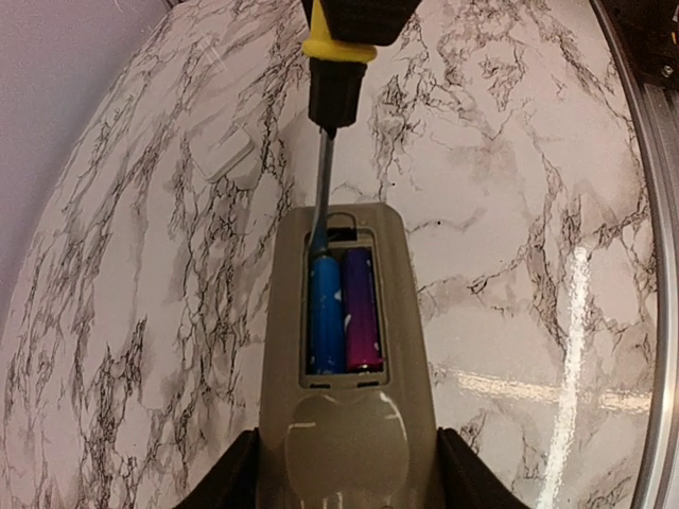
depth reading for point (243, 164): 30.1 centimetres.
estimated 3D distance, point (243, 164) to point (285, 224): 20.1 centimetres.
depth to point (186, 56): 41.8 centimetres.
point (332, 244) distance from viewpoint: 12.0 centimetres.
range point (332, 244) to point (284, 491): 7.8 centimetres.
